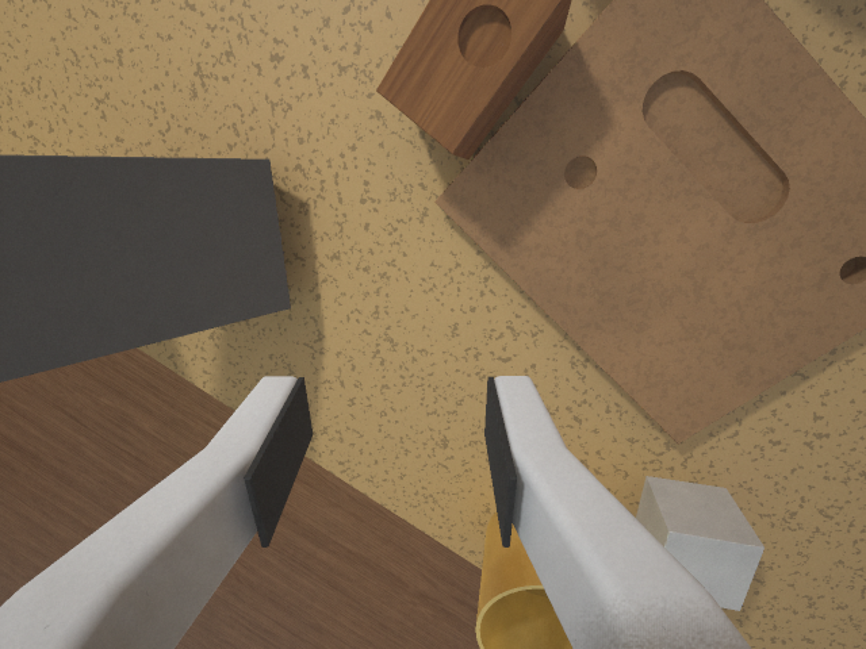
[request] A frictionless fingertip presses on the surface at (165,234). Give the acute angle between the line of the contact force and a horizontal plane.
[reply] 31 degrees
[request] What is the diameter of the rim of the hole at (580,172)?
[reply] 15 millimeters
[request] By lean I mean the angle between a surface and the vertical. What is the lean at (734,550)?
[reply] 89 degrees
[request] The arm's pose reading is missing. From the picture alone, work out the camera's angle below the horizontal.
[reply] 68 degrees
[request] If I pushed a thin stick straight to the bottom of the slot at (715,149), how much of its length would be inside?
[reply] 6 millimeters
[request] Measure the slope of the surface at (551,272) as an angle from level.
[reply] 0 degrees
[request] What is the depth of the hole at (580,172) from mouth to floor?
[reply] 6 millimeters
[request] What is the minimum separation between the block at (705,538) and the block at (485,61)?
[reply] 214 millimeters
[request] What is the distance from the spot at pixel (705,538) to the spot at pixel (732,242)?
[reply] 148 millimeters
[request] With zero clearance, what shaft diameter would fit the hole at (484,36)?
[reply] 20 millimeters
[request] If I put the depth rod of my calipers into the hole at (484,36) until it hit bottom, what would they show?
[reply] 4 millimeters
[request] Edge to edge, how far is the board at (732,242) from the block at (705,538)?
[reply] 32 millimeters
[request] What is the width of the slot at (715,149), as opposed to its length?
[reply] 25 millimeters
